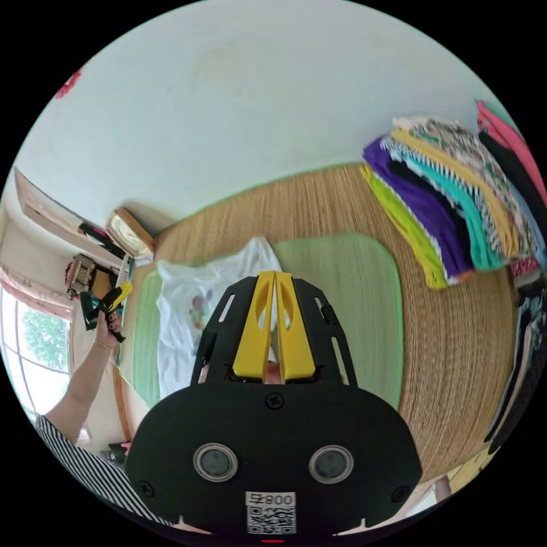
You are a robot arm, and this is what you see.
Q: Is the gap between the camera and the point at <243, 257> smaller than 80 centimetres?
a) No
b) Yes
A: b
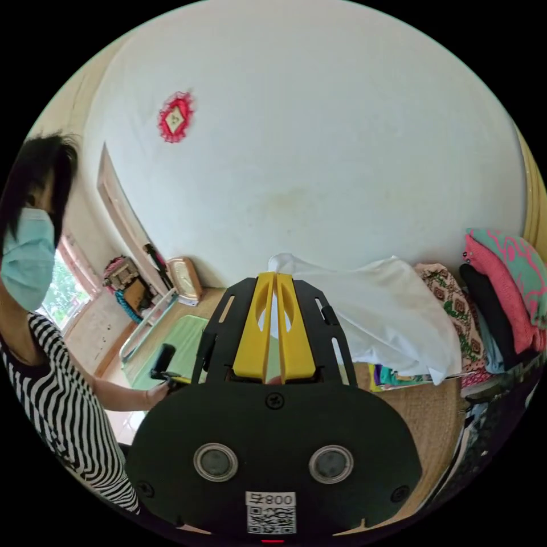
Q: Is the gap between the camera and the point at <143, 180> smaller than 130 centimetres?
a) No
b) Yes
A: b
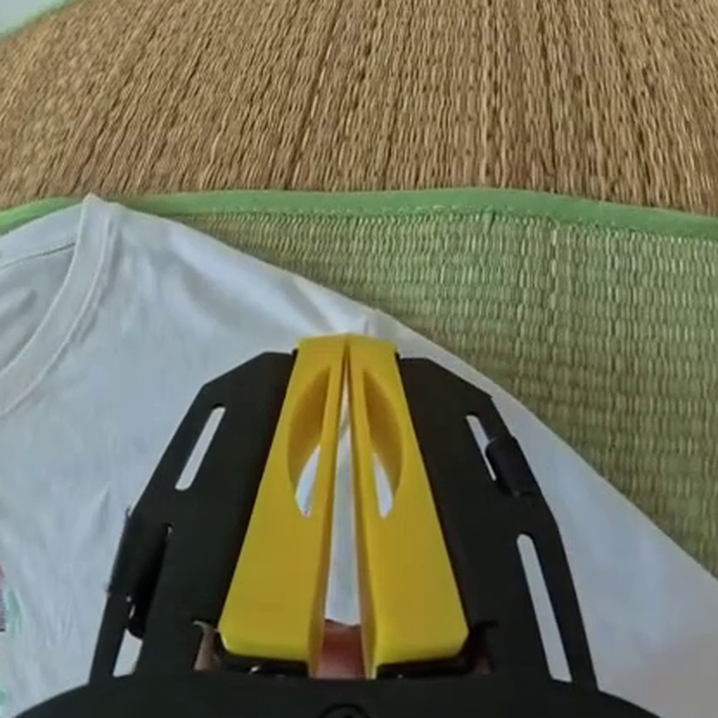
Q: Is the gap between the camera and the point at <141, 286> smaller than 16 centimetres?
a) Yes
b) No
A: b
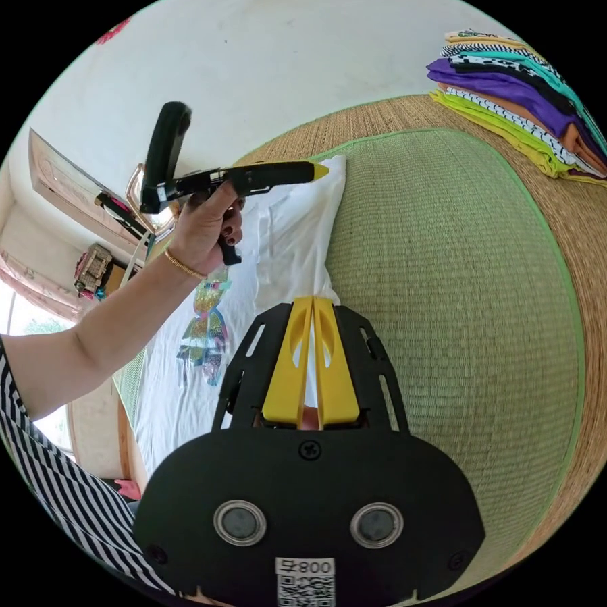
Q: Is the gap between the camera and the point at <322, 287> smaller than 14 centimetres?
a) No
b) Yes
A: a
